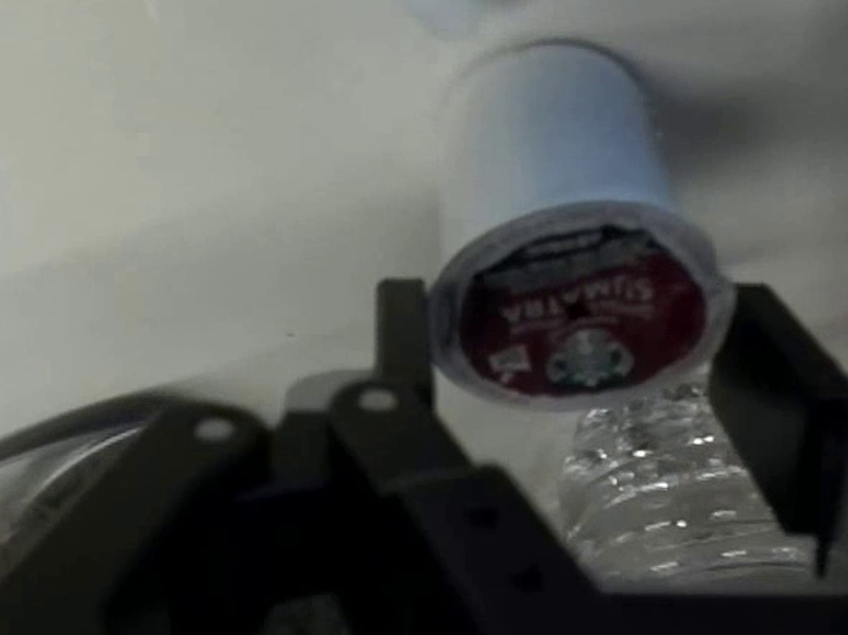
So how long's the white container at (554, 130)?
6.3 cm.
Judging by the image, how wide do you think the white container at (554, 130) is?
3.9 cm.
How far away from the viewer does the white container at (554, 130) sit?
16.5 cm.
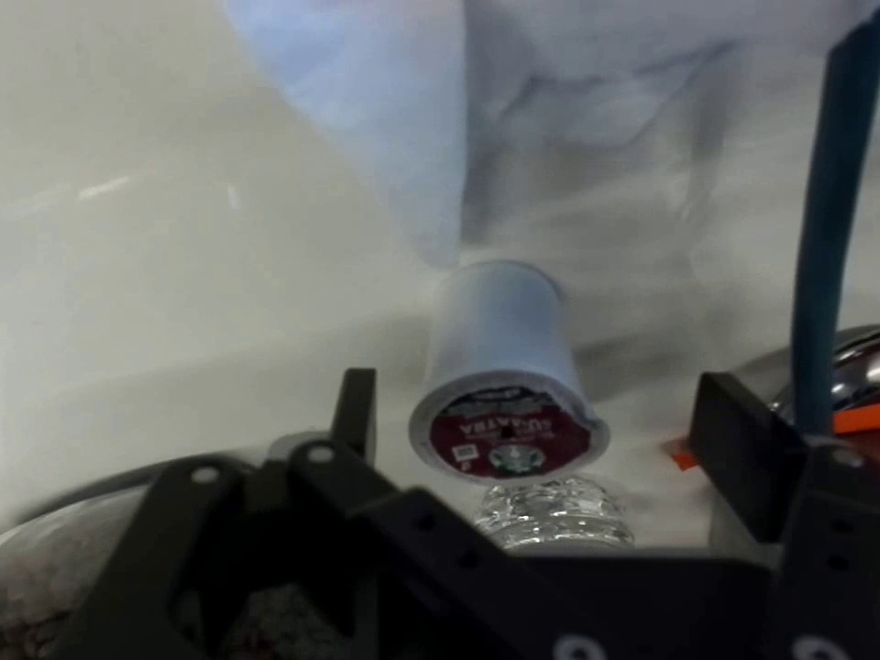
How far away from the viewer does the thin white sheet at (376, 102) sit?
13.8 cm.
